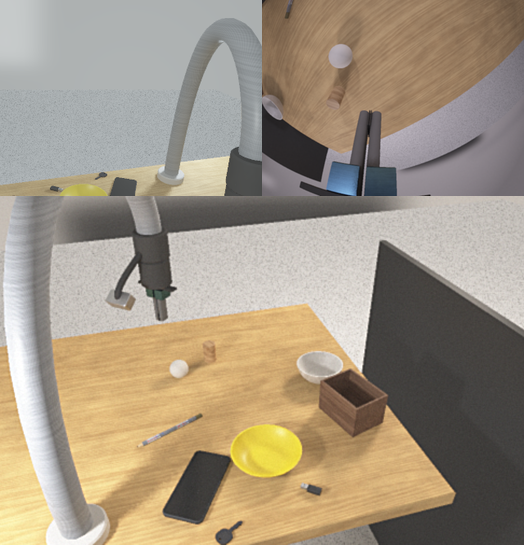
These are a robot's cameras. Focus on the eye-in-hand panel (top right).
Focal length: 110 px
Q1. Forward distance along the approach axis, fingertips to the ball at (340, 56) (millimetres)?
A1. approximately 79 mm

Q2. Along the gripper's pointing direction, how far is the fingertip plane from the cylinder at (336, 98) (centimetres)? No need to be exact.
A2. approximately 8 cm

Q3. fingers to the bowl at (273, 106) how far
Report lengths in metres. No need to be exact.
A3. approximately 0.42 m

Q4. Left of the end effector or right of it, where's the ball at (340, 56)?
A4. left

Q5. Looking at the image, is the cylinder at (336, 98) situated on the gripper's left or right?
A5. left

